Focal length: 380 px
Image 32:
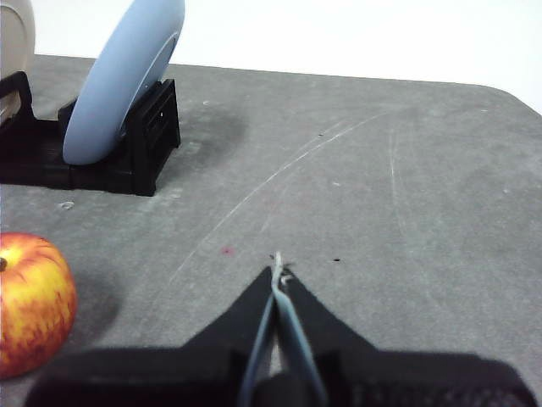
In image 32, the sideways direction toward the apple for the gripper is left.
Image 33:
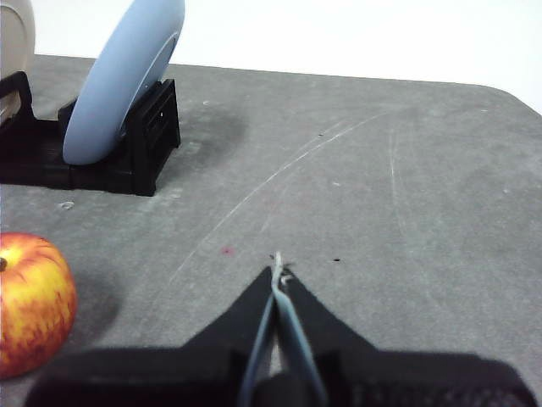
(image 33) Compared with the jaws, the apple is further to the left in the image.
